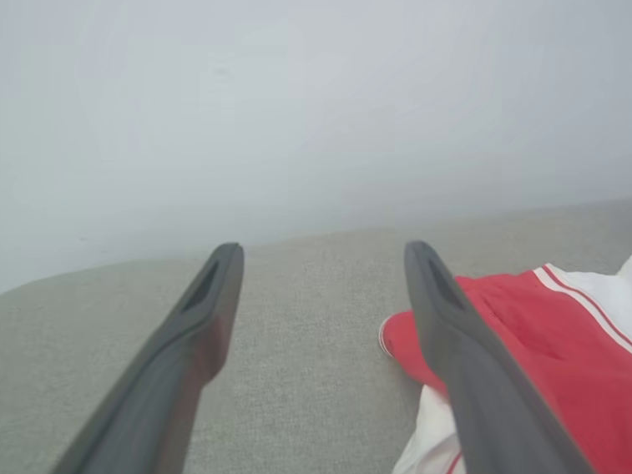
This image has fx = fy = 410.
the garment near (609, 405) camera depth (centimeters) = 23.3
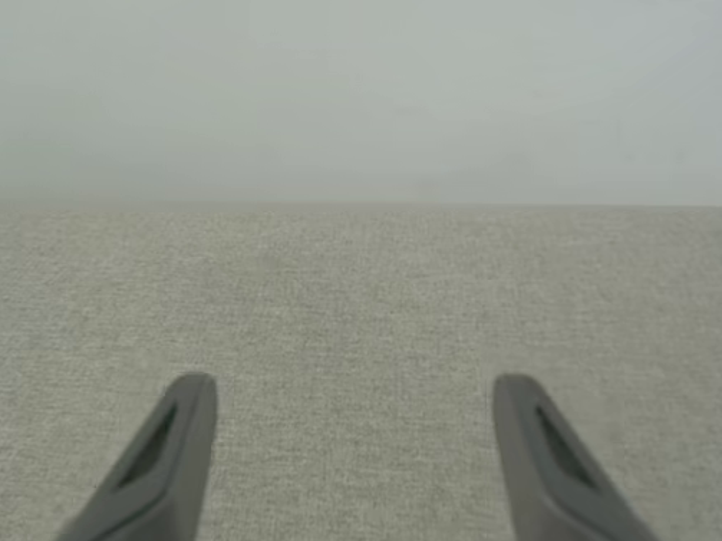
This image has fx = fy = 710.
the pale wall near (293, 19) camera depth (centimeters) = 52.5
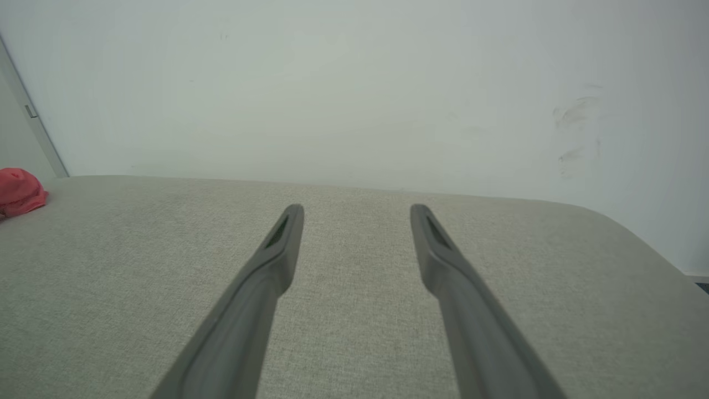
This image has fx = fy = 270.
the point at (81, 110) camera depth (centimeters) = 69.2
